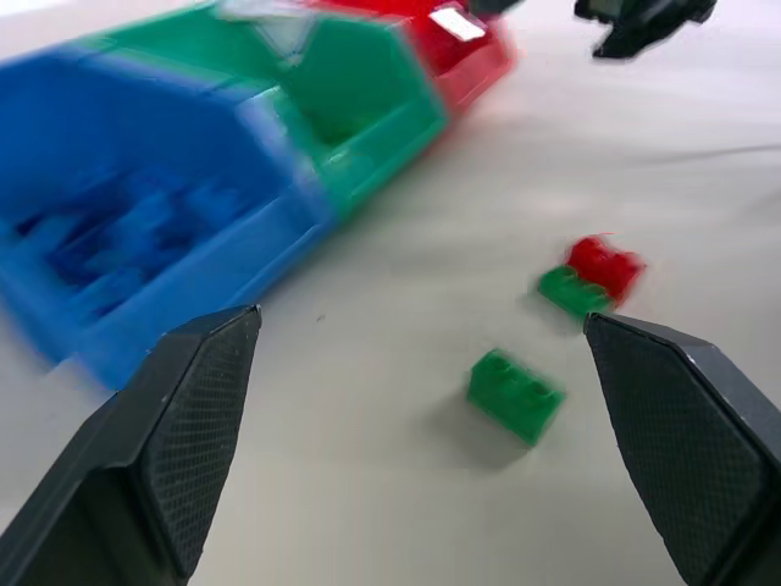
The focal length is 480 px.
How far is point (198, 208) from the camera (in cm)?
23.1
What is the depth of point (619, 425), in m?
0.087
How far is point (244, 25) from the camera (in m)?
0.319
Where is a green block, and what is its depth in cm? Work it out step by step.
Location: (508, 391)
Edges: (472, 368), (551, 422)
Apparent size = √((551 - 472)² + (422 - 368)²) = 96 px
Physical size ≈ 3.3 cm
Depth = focal length × physical size / apparent size = 480 × 3.3 / 96 = 16.5 cm
